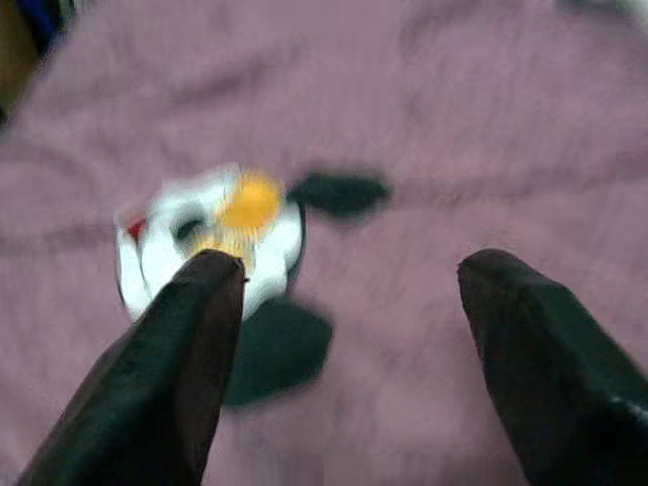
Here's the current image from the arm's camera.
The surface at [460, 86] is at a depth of 22 cm.
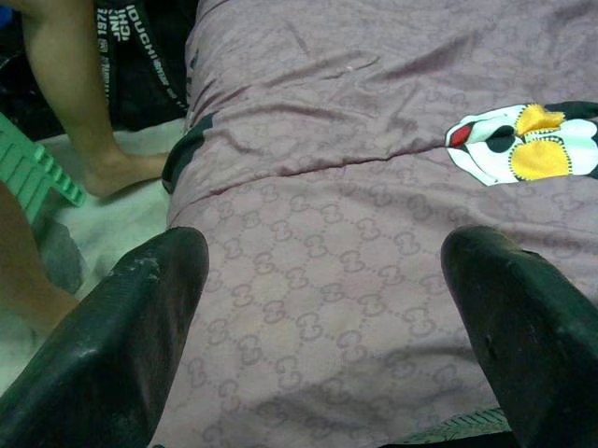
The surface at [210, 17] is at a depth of 56 cm.
